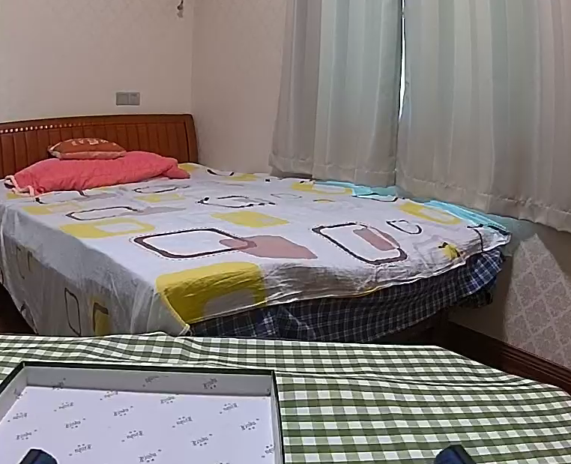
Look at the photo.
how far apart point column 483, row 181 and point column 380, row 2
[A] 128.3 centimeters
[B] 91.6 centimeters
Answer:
[B]
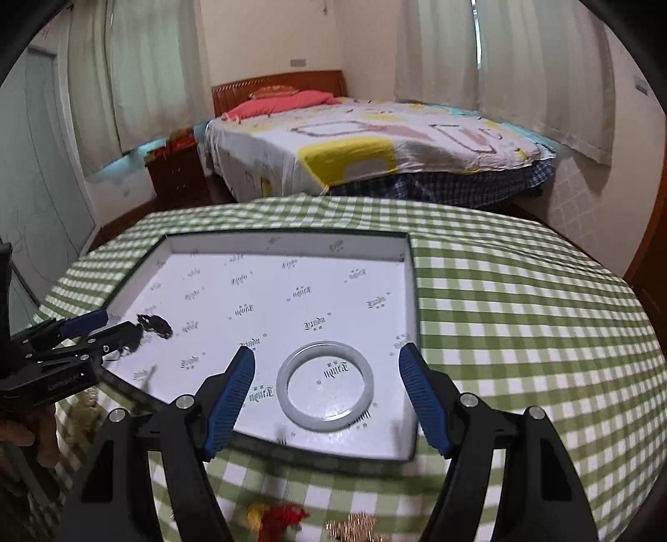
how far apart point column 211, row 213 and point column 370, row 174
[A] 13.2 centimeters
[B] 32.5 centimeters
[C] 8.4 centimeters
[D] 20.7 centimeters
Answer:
[B]
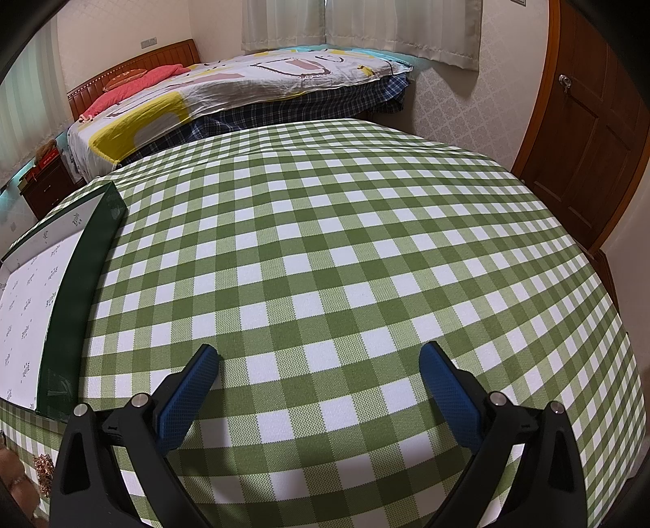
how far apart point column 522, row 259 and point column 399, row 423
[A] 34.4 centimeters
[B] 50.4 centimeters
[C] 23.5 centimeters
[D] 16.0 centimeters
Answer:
[D]
